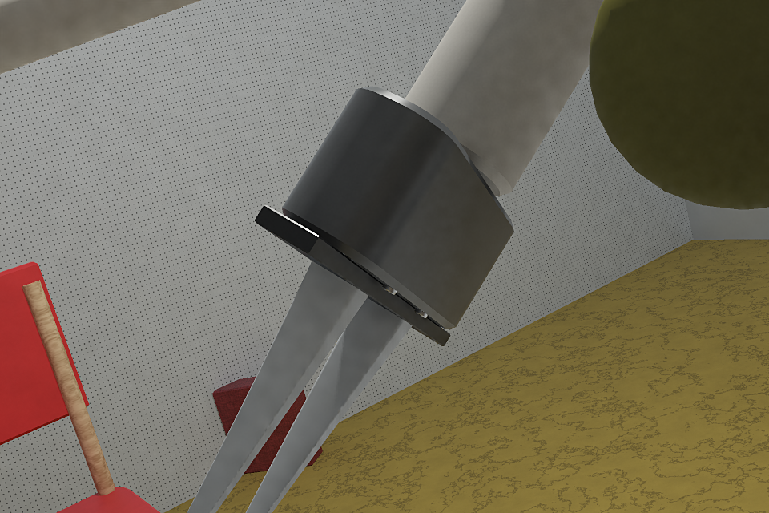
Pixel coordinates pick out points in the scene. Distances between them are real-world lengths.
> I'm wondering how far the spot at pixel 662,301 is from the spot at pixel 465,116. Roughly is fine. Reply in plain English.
Roughly 2.9 metres.
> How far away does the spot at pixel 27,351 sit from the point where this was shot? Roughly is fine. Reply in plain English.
That's 1.4 metres.
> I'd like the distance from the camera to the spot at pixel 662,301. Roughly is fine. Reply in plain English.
Roughly 3.0 metres from the viewpoint.
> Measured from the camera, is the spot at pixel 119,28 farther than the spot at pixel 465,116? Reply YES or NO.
NO.
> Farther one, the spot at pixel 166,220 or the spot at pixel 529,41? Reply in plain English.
The spot at pixel 166,220 is further away.
